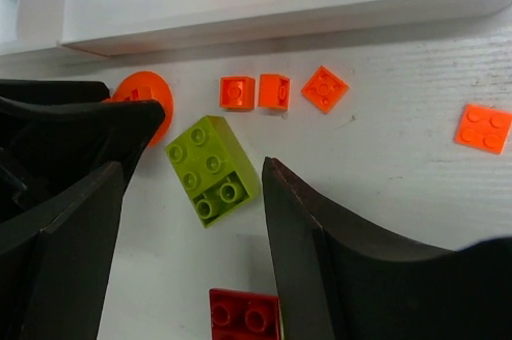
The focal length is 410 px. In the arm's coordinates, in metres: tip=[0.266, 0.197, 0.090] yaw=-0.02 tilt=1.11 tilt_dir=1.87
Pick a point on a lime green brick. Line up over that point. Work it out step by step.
Lime green brick: at (211, 168)
Spot straight below the gripper: (269, 170)
Error right in the picture: about -0.022 m
Error up in the picture: about 0.002 m
Picture right, in the arm's axes = (cos(yaw), sin(yaw)) = (cos(-0.02), sin(-0.02)) = (1.000, -0.020)
Picture up, in the arm's axes = (-sin(yaw), cos(yaw)) = (0.020, 1.000)
Move = error right * picture right + error up * picture up = -0.022 * (1.000, -0.020) + 0.002 * (0.020, 1.000) = (-0.022, 0.002) m
Target = tip + move = (0.266, 0.197) + (-0.022, 0.002) = (0.244, 0.199) m
Length of the move = sqrt((-0.022)^2 + 0.002^2) = 0.022 m
Already lined up (within 0.02 m)? 0.022 >= 0.02, so no
